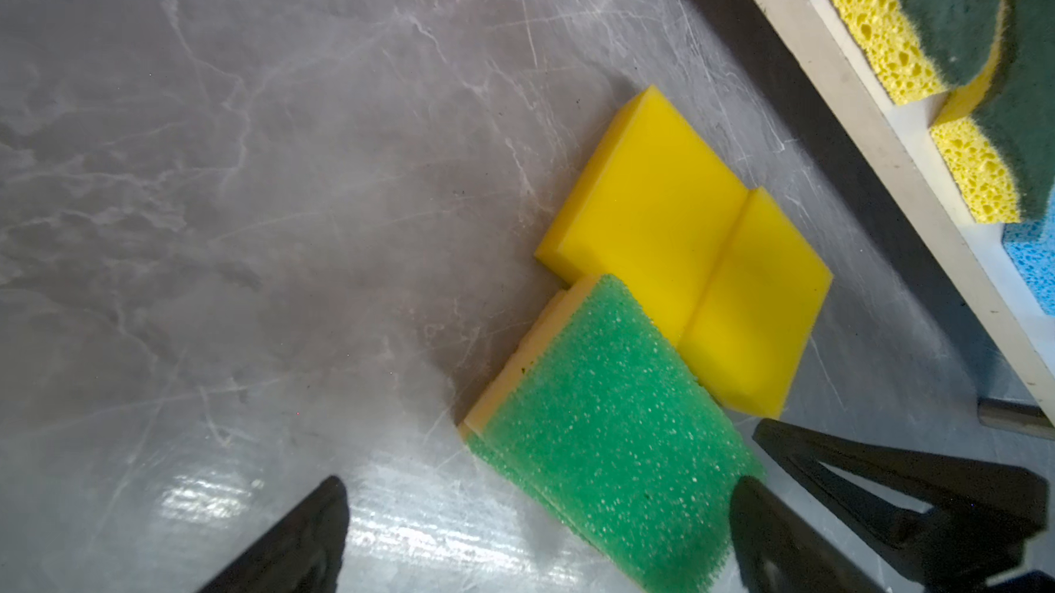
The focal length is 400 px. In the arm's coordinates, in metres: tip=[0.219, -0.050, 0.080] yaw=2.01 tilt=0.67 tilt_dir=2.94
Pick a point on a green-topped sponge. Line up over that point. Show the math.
Green-topped sponge: pixel (601, 436)
Spot straight below the gripper: (493, 457)
Error right in the picture ≈ 0.039 m
Error up in the picture ≈ 0.001 m
Picture right, in the arm's axes = (cos(yaw), sin(yaw)) = (cos(2.01), sin(2.01)) = (-0.425, 0.905)
Picture up, in the arm's axes = (-sin(yaw), cos(yaw)) = (-0.905, -0.425)
Move = error right × picture right + error up × picture up = 0.039 × (-0.425, 0.905) + 0.001 × (-0.905, -0.425) = (-0.017, 0.035) m
Target = tip + move = (0.219, -0.050) + (-0.017, 0.035) = (0.202, -0.015) m
Distance to move = √((-0.017)² + 0.035²) = 0.039 m
Already lined up (within 0.02 m)? 0.039 ≥ 0.02, so no
